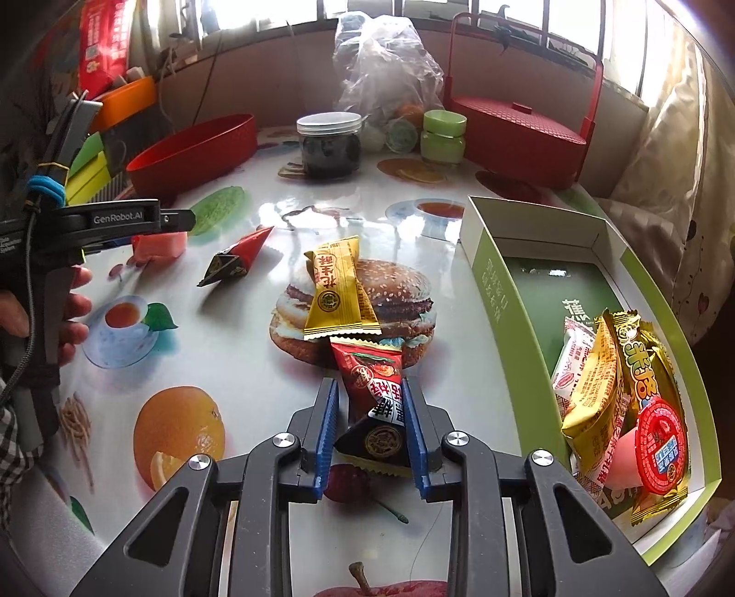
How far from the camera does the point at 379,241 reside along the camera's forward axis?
20.2cm

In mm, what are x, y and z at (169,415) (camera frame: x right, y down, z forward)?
(-108, 57, 119)

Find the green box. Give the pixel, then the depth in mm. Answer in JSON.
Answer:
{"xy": [500, 293], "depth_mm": 139}

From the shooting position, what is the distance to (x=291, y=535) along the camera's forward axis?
8.9 cm

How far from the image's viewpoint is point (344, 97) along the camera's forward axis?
287mm

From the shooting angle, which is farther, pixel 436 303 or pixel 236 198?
pixel 236 198

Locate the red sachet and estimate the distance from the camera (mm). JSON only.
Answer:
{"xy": [372, 381], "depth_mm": 110}

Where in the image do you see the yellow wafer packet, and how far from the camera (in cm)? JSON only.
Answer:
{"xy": [340, 289], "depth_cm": 14.9}

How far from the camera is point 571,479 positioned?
0.166 feet

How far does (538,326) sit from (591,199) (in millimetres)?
307

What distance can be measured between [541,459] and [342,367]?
84 mm

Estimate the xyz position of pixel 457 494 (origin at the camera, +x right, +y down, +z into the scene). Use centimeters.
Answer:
(2.4, 4.9, 6.1)

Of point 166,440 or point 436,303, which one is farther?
point 436,303

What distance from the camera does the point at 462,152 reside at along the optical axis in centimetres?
27.9

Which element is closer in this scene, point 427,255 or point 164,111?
point 427,255

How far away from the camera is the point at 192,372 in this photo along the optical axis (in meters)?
0.136

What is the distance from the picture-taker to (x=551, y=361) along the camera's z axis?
0.444ft

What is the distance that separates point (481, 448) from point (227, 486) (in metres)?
0.073

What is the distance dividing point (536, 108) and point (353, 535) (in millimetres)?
641

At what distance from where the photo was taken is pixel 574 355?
0.116 m

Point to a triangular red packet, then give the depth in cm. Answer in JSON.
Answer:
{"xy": [239, 262], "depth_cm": 17.0}
